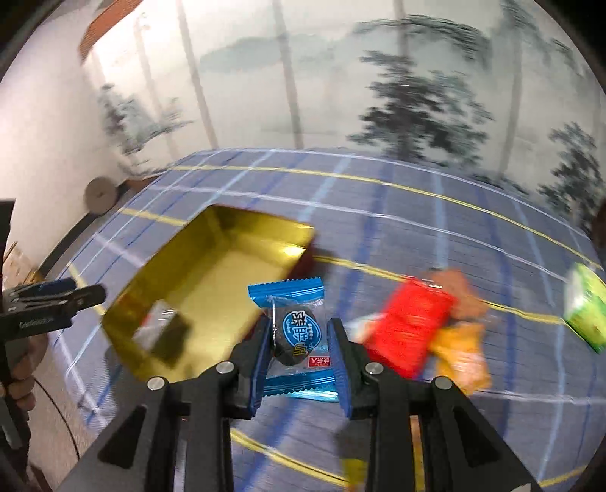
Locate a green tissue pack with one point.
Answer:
(583, 314)

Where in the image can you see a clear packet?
(154,323)

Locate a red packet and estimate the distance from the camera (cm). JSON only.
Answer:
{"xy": [413, 326], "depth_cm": 17.9}

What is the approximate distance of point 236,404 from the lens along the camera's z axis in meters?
0.061

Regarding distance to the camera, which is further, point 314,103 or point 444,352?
point 314,103

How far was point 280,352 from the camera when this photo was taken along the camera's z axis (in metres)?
0.105

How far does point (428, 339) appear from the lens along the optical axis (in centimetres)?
16.7

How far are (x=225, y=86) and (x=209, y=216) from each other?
38.94 inches

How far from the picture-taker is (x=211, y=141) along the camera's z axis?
3.726ft

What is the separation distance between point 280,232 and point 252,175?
0.256 m

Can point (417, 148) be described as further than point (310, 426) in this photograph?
Yes

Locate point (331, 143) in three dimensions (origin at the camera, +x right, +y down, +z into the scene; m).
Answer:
(0.150, -0.540, 0.953)

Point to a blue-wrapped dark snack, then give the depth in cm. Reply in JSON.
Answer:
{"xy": [295, 333], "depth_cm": 10.7}

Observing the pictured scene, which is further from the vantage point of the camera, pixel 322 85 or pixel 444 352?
pixel 322 85

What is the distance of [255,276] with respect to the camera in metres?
0.279

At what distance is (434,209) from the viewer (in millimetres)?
329

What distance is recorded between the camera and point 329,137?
93.6 centimetres

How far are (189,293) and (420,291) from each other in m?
0.266

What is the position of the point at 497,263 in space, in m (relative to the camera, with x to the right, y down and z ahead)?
(0.278, 0.002, 0.237)

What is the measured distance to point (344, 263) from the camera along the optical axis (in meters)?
0.273

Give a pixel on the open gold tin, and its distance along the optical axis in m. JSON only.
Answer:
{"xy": [227, 273], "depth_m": 0.288}

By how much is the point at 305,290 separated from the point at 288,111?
3.474 feet

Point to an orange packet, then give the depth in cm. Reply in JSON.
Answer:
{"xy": [462, 356], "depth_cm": 15.0}
